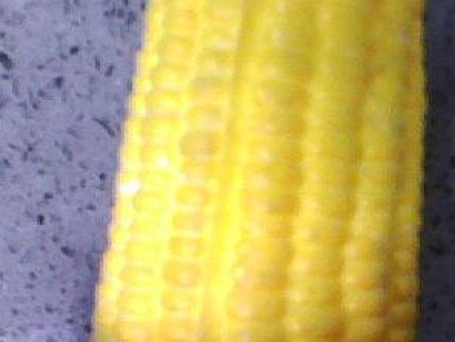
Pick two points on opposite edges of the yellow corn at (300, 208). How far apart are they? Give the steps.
Actual size ~ 4.5 cm
Edge pixels: (118, 191), (418, 219)
Size in the image = sqrt((418 - 118)**2 + (219 - 191)**2) = 301 px
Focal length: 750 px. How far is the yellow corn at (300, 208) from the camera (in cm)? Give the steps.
Depth = focal length * actual size / size in the image = 750 * 4.5 / 301 = 11.2 cm
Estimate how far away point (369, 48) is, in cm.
10.9
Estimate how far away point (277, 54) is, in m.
0.11
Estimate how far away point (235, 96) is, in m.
0.11
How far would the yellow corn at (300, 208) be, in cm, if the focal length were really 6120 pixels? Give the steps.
Depth = focal length * actual size / size in the image = 6120 * 4.5 / 301 = 91.5 cm
